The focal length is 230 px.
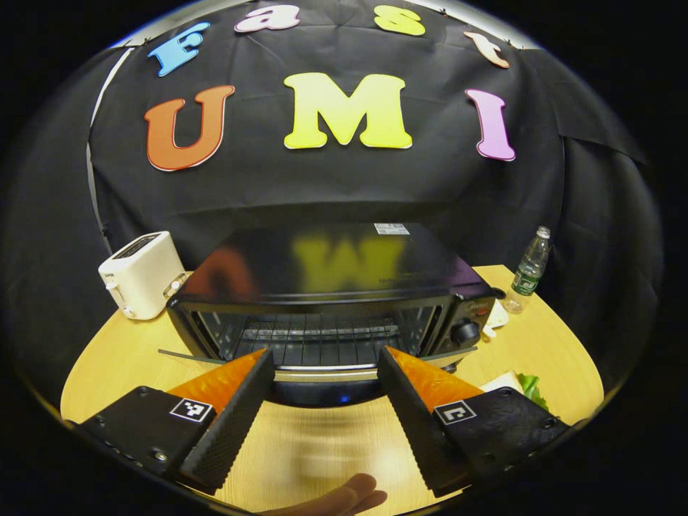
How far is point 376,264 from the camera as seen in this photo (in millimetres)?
228

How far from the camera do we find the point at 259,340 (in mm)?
294

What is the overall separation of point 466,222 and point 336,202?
1.282 feet

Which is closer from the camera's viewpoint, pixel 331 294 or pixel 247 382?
pixel 247 382

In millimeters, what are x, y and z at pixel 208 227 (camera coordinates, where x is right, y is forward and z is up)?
(-373, 552, 99)

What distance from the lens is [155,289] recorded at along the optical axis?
37.2 centimetres

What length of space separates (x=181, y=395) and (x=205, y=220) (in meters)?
0.598

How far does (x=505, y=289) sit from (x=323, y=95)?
709 mm

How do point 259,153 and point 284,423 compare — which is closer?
point 284,423

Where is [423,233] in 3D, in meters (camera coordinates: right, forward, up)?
(0.114, 0.310, 0.040)

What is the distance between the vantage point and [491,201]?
1.905 ft

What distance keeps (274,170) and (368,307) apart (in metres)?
0.489

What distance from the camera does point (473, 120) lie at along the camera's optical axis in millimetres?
470

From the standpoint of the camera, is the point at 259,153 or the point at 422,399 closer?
the point at 422,399

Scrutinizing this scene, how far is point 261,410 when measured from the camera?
22.2 centimetres

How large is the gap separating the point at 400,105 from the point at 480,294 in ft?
1.912

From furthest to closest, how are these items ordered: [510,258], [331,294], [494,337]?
[510,258] > [494,337] > [331,294]

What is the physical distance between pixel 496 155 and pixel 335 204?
1.717ft

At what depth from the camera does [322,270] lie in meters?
0.218

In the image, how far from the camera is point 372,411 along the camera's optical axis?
0.229 metres

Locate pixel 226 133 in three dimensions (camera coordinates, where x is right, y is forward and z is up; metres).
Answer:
(-0.300, 0.458, 0.374)

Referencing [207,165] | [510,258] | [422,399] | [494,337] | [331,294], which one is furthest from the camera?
[510,258]

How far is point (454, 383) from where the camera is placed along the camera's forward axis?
3.60 inches
